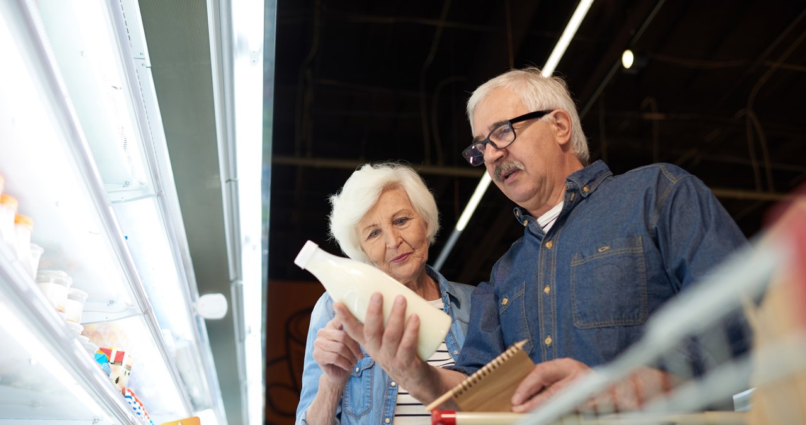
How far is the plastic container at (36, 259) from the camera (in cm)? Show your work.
Edge pixels: (35, 243), (36, 279)
Real span ≈ 8.7 cm
Span in the image = √((36 - 35)² + (279 - 243)²) = 36 px
Focal length ≈ 710 px
Depth = focal length · real span / span in the image = 710 · 8.7 / 36 = 171.6 cm
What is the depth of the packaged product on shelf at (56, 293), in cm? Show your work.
Edge pixels: (58, 270), (58, 311)
Real span ≈ 10.8 cm
Span in the image = 311 - 270 = 41 px
Depth = focal length · real span / span in the image = 710 · 10.8 / 41 = 187.0 cm
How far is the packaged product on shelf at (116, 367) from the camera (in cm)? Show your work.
Edge pixels: (106, 347), (124, 392)
Real span ≈ 16.8 cm
Span in the image = √((124 - 106)² + (392 - 347)²) = 48 px
Depth = focal length · real span / span in the image = 710 · 16.8 / 48 = 248.5 cm
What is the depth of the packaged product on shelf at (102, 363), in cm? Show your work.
Edge pixels: (94, 353), (110, 374)
Real span ≈ 8.4 cm
Span in the image = √((110 - 94)² + (374 - 353)²) = 26 px
Depth = focal length · real span / span in the image = 710 · 8.4 / 26 = 229.4 cm
